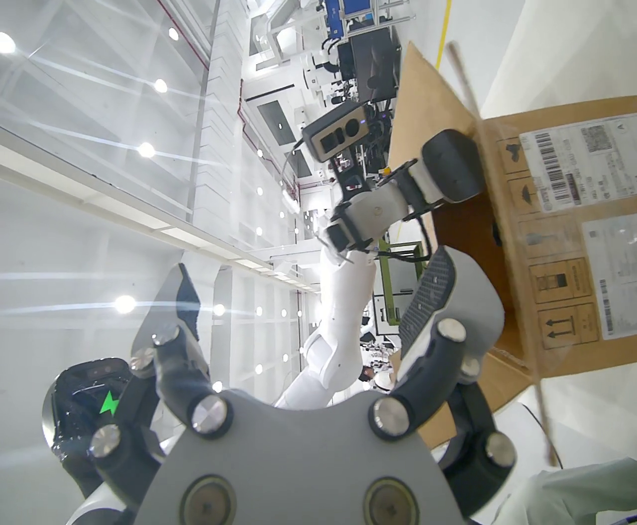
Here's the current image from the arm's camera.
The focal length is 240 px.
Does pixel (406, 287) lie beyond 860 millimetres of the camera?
Yes.
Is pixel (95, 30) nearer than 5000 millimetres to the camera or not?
Yes.
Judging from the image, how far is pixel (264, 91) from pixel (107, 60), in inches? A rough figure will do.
126 inches.
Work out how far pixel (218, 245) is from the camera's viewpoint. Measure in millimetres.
4134 millimetres.
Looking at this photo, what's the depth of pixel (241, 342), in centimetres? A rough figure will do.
502 centimetres.
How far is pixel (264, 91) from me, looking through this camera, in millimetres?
5460 millimetres.
